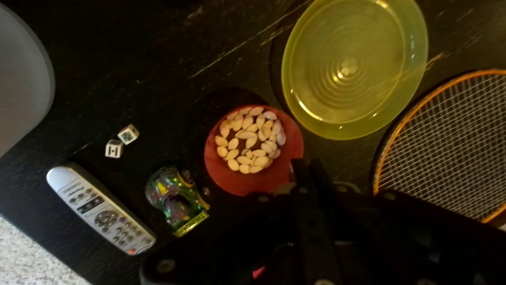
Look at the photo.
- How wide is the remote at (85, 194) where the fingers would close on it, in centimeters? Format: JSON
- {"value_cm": 4.8}
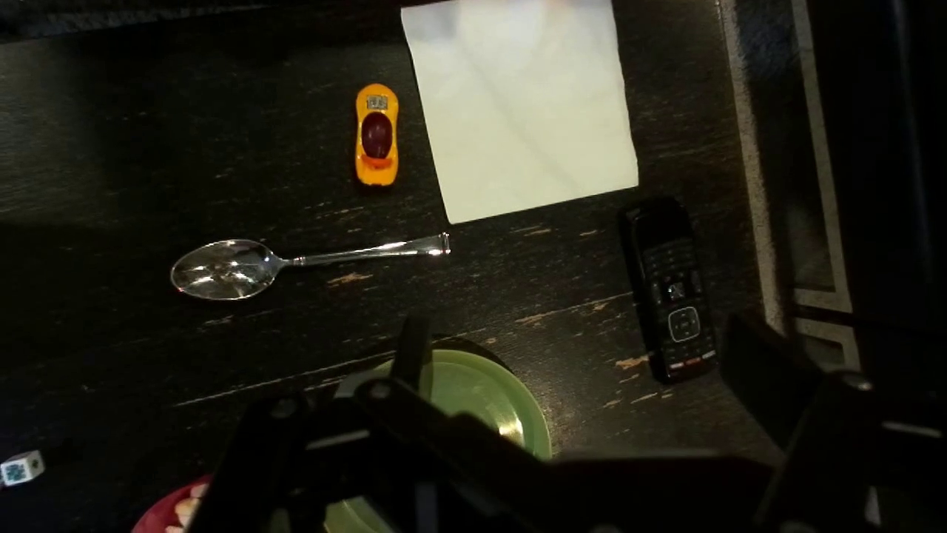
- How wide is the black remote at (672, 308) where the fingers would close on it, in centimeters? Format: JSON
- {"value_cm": 5.6}
